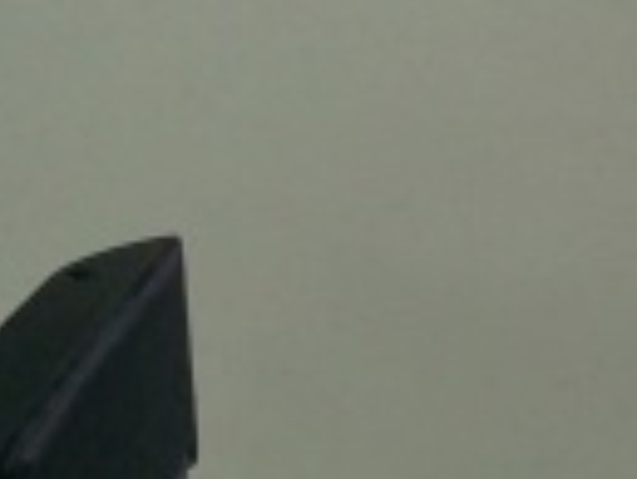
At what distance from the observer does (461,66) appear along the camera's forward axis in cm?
22.7

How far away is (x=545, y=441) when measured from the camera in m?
0.16

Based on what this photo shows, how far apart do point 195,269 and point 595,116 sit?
0.278 ft

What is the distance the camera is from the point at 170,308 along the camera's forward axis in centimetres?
9.5

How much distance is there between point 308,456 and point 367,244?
1.76 inches

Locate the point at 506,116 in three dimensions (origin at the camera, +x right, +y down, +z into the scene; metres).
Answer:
(0.038, -0.025, 0.214)

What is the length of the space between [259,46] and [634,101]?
81 mm

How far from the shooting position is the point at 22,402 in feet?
0.24

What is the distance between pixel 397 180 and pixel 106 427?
130 mm

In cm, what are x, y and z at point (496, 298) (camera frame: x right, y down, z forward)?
(3.1, 1.0, 18.2)

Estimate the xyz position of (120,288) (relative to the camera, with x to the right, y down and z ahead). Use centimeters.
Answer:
(-1.6, 0.4, 9.0)

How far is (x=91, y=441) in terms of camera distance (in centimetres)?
7.8

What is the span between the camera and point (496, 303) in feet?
0.60

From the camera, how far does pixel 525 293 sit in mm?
182

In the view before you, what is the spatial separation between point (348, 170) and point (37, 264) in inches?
2.31

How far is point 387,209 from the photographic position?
199 mm

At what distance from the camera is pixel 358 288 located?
0.19 meters

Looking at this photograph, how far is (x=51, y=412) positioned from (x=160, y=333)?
0.82 inches
